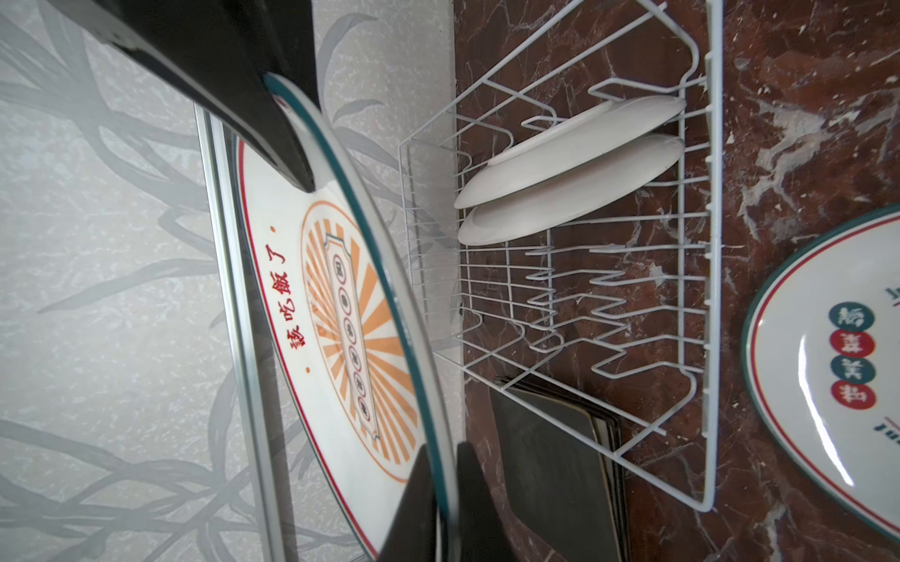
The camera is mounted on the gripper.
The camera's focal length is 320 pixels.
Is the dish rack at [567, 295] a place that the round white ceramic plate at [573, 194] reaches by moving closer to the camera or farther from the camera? farther
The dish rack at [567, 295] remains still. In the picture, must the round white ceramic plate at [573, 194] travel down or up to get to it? down
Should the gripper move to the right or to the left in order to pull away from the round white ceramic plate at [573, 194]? left
